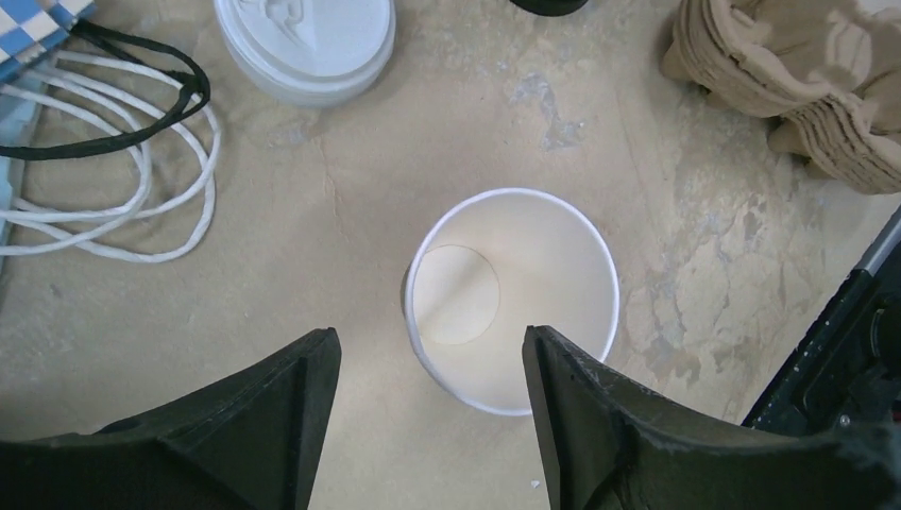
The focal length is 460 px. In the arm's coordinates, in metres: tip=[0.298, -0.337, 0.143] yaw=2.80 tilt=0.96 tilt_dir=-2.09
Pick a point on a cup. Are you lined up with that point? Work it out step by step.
Cup: at (511, 270)
Where the gripper would land if lowered vertically: (390, 323)
Error right in the image ≈ 0.066 m
Error up in the image ≈ 0.031 m
Image right, in the arm's axes = (cos(yaw), sin(yaw)) = (cos(2.80), sin(2.80)) = (-0.942, 0.335)
Image up, in the arm's axes = (-sin(yaw), cos(yaw)) = (-0.335, -0.942)
Move = error right × image right + error up × image up = 0.066 × (-0.942, 0.335) + 0.031 × (-0.335, -0.942) = (-0.073, -0.007) m
Target = tip + move = (0.298, -0.337) + (-0.073, -0.007) = (0.225, -0.344) m
Distance to move = √((-0.073)² + (-0.007)²) = 0.073 m
Lined up (within 0.02 m)? 0.073 ≥ 0.02, so no
